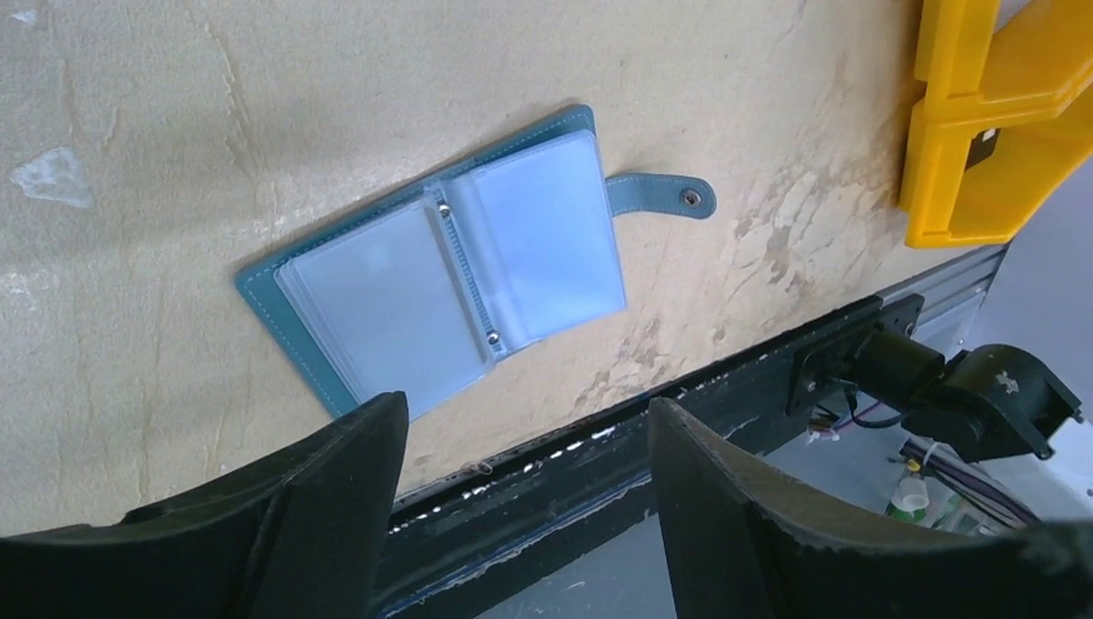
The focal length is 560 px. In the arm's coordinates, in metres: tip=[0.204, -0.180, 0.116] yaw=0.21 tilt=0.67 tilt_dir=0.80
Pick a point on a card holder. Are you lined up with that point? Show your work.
Card holder: pixel (404, 299)
Spot straight below the gripper: (399, 279)
Gap right in the picture ~ 0.000 m
Gap up in the picture ~ -0.008 m
Picture right, in the arm's axes = (cos(yaw), sin(yaw)) = (cos(0.21), sin(0.21)) = (0.978, 0.208)
Picture up, in the arm's axes = (-sin(yaw), cos(yaw)) = (-0.208, 0.978)
Move = gap right * picture right + gap up * picture up = 0.000 * (0.978, 0.208) + (-0.008) * (-0.208, 0.978) = (0.002, -0.008) m
Target = tip + move = (0.204, -0.180) + (0.002, -0.008) = (0.206, -0.188) m
Distance to move = sqrt(0.002**2 + (-0.008)**2) = 0.008 m
Lined up (within 0.02 m)? 0.008 < 0.02, so yes
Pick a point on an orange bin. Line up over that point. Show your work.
Orange bin: pixel (1007, 78)
Spot straight below the gripper: (399, 279)
Gap right in the picture ~ 0.383 m
Gap up in the picture ~ 0.064 m
Picture right, in the arm's axes = (cos(yaw), sin(yaw)) = (cos(0.21), sin(0.21)) = (0.978, 0.208)
Picture up, in the arm's axes = (-sin(yaw), cos(yaw)) = (-0.208, 0.978)
Move = gap right * picture right + gap up * picture up = 0.383 * (0.978, 0.208) + 0.064 * (-0.208, 0.978) = (0.361, 0.142) m
Target = tip + move = (0.204, -0.180) + (0.361, 0.142) = (0.565, -0.038) m
Distance to move = sqrt(0.361**2 + 0.142**2) = 0.388 m
Already lined up (within 0.02 m)? 0.388 >= 0.02, so no
